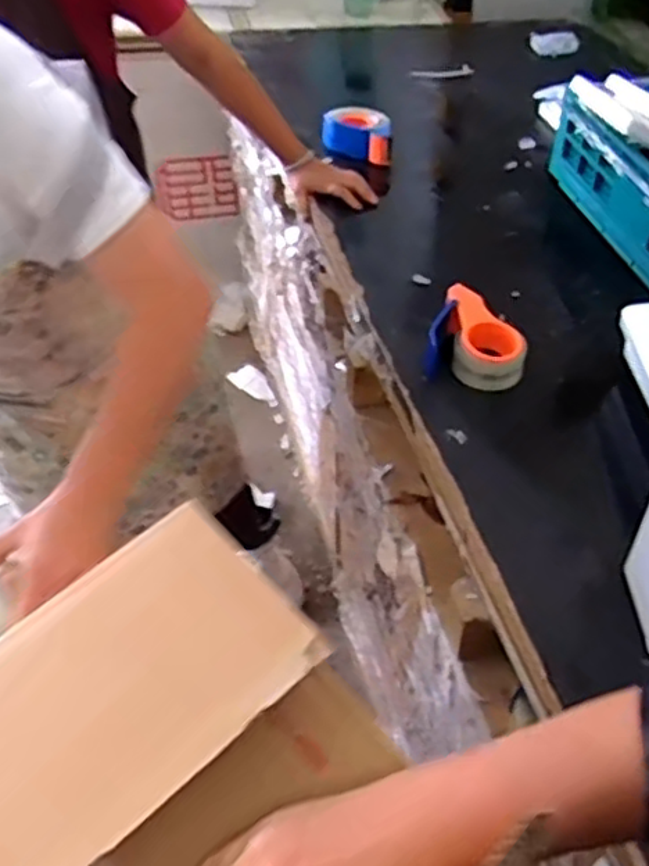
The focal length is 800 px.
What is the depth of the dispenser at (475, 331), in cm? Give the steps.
Endpoints: (428, 331), (526, 359)
Physical span ≈ 14.1 cm
Span in pixels = √((526 − 428)² + (359 − 331)²) = 102 px
Depth = focal length × physical span ÷ span in pixels = 800 × 14.1 ÷ 102 = 110.6 cm
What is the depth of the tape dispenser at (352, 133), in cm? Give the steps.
Endpoints: (321, 135), (391, 135)
Physical span ≈ 13.4 cm
Span in pixels = 391 − 321 = 70 px
Depth = focal length × physical span ÷ span in pixels = 800 × 13.4 ÷ 70 = 153.1 cm
